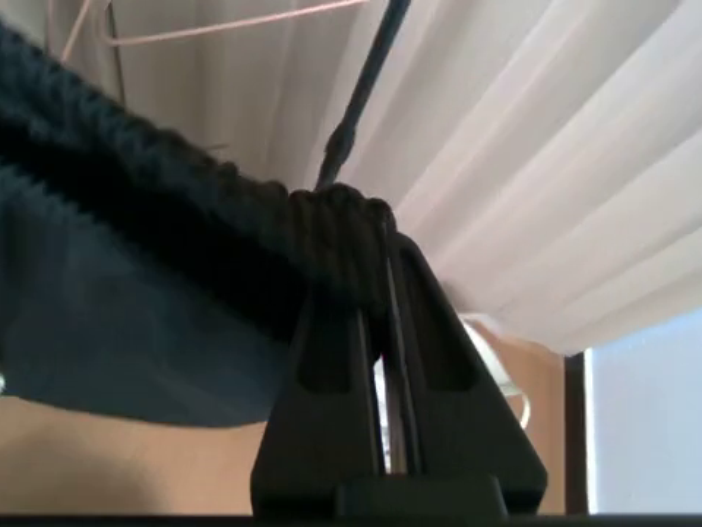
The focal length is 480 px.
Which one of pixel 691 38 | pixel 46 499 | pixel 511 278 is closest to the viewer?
pixel 691 38

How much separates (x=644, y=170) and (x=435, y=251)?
500 mm

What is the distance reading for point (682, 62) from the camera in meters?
0.679

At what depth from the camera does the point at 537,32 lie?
2.258ft

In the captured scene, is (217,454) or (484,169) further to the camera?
(217,454)

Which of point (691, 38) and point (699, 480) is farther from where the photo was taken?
point (699, 480)

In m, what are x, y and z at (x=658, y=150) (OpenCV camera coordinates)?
(0.521, -0.192, 0.812)

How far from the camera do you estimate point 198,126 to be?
3.289 ft

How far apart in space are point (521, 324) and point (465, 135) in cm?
77.9

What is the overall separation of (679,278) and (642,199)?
0.308 metres

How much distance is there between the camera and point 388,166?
1.011m

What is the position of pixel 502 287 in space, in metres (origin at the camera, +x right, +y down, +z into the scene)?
(0.412, 0.066, 1.302)

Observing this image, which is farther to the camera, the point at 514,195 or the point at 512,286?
the point at 512,286

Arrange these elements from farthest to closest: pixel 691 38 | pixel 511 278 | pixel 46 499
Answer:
pixel 511 278
pixel 46 499
pixel 691 38

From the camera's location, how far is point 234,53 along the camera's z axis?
815mm

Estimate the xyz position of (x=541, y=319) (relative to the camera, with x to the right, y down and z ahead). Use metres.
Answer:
(0.560, 0.165, 1.404)

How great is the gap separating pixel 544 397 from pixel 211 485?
1.015 meters

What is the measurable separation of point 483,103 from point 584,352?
0.999 meters

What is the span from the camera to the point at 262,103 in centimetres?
94.0

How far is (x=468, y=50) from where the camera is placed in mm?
739

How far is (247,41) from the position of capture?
798 mm

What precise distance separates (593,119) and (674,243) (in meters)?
0.404

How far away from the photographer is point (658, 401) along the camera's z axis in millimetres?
1185
